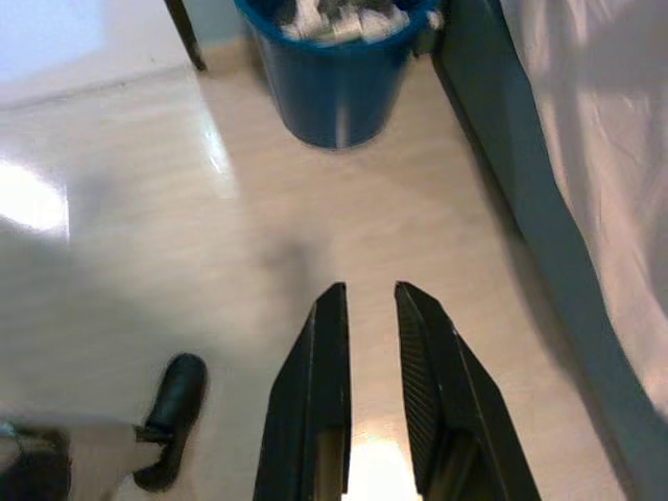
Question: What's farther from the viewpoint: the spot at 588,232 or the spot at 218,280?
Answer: The spot at 218,280.

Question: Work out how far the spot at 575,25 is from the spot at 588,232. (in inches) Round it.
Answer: 9 in.

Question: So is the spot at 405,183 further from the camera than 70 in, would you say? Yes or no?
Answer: No.

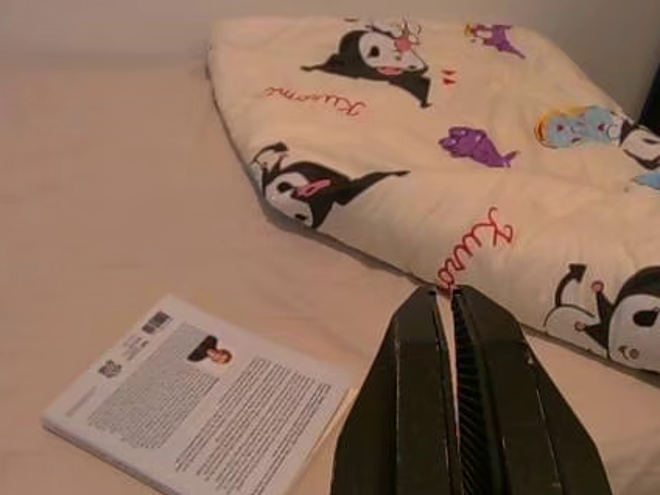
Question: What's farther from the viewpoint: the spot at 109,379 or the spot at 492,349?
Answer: The spot at 109,379.

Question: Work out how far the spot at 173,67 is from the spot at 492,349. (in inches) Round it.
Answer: 42 in.

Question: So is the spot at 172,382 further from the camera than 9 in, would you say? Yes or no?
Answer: Yes.

